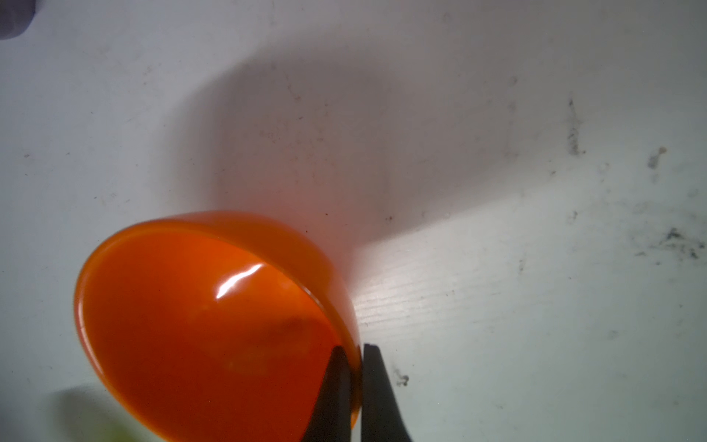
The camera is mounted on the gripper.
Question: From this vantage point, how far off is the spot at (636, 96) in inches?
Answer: 3.8 inches.

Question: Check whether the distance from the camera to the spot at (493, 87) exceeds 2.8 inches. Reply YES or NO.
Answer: YES

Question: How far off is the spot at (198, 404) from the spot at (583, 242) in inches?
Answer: Close to 7.5 inches.

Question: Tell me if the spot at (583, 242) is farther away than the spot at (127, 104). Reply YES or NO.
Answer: NO

